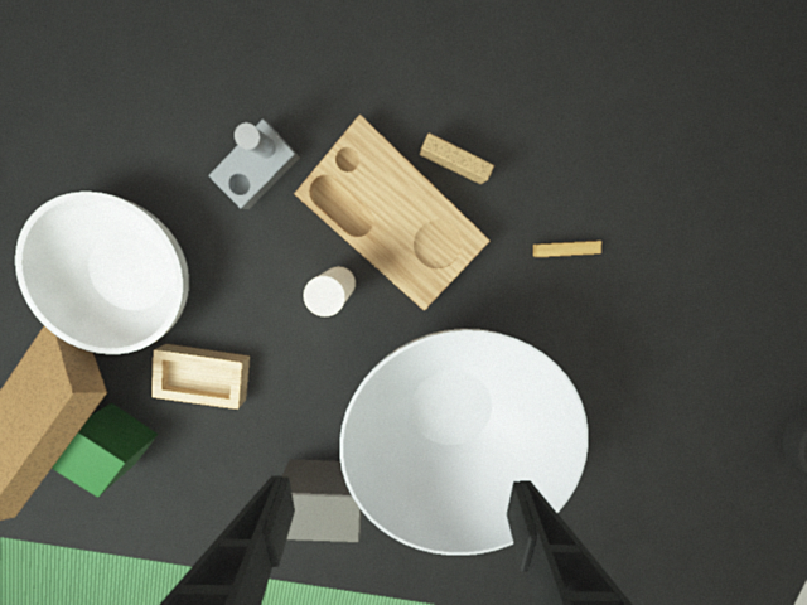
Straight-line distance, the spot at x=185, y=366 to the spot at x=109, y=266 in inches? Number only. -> 5
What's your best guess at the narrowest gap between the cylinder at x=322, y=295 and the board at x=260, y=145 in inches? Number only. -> 4
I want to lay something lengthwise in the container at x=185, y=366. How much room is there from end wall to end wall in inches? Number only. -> 3
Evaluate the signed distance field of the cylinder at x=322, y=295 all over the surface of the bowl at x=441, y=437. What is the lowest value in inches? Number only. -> 2
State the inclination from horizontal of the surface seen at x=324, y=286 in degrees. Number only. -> 0
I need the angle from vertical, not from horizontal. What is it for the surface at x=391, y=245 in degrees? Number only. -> 90
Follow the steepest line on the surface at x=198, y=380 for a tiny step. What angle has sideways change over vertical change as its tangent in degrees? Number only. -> 90
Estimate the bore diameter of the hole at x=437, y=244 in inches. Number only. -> 2
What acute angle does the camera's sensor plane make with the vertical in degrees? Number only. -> 79
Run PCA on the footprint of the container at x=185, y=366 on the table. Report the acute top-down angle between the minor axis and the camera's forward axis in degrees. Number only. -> 9
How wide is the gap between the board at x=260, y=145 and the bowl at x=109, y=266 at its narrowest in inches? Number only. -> 2
